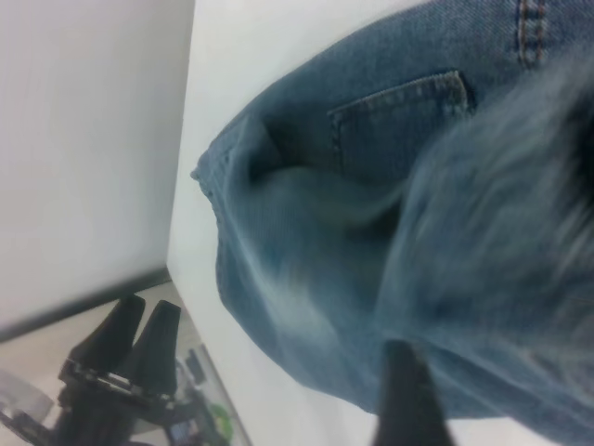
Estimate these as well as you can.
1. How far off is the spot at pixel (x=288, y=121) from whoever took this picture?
330 millimeters
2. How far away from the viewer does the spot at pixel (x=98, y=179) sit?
747 millimeters
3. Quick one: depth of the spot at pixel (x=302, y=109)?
320 millimeters
